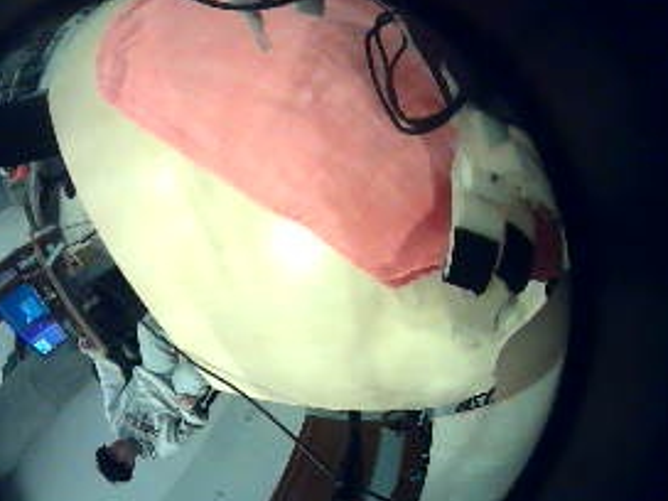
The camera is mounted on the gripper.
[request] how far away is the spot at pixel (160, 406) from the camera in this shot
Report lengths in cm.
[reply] 44.1 centimeters
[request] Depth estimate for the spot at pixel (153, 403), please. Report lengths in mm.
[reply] 437 millimeters
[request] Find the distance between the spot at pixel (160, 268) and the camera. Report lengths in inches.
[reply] 5.3 inches
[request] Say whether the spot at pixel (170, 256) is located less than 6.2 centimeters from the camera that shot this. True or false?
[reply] False
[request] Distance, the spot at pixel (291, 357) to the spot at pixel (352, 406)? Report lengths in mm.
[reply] 112 millimeters
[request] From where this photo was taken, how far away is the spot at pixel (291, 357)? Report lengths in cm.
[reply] 16.3 centimeters
